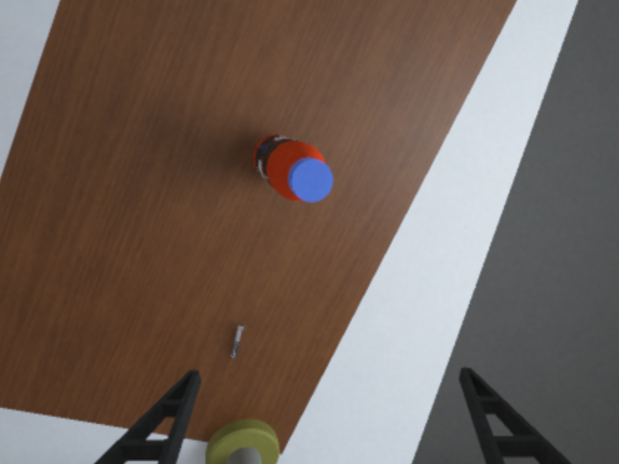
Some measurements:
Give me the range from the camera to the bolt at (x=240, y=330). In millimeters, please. 465
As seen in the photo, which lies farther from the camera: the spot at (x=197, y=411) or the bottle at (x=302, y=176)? spot at (x=197, y=411)
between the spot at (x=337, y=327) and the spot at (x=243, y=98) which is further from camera spot at (x=337, y=327)
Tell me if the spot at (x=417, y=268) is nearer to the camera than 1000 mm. Yep.
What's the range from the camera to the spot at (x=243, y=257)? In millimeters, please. 453
